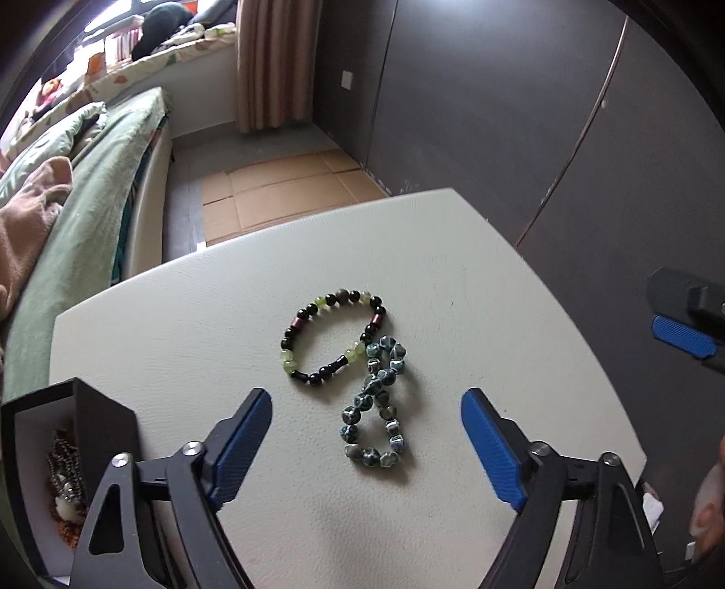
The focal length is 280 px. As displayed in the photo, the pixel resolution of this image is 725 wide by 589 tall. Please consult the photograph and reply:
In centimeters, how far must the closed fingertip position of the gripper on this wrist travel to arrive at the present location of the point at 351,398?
2.9

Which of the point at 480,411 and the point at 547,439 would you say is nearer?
the point at 480,411

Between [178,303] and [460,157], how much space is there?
0.735 m

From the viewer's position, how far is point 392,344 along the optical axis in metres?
0.167

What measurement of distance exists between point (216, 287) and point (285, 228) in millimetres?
77

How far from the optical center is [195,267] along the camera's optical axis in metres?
0.187

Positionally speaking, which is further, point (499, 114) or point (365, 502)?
point (499, 114)

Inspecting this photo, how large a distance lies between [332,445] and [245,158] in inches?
53.37

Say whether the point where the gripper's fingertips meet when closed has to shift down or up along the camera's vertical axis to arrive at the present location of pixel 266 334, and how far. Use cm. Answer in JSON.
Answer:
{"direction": "up", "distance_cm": 2.3}

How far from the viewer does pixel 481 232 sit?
247 mm

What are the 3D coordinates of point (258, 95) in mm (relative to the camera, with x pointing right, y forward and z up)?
(-526, 987, 1088)

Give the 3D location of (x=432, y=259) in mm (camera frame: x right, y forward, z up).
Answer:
(55, 220, 45)

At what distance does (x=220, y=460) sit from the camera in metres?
0.064

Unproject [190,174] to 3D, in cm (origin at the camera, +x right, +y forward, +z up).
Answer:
(-80.6, 98.9, 65.4)

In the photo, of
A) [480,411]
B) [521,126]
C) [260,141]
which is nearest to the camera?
[480,411]

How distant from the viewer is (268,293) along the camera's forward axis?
18.4cm

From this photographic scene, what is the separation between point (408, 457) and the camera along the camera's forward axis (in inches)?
5.51

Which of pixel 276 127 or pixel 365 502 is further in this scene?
pixel 276 127

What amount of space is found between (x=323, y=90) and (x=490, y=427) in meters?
1.617

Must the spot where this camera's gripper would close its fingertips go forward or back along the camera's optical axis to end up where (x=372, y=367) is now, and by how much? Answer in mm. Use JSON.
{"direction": "forward", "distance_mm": 30}

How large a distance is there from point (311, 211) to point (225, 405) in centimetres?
87.2

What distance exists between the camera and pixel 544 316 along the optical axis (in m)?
0.203

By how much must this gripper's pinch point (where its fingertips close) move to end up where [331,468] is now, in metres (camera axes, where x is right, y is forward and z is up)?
(-0.017, 0.001, -0.047)

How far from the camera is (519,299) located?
210mm

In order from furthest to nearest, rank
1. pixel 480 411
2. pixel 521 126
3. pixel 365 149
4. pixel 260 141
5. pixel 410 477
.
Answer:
pixel 260 141 → pixel 365 149 → pixel 521 126 → pixel 410 477 → pixel 480 411

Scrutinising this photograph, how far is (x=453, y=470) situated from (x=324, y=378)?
9.3 centimetres

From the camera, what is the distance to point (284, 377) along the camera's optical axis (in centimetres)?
15.6
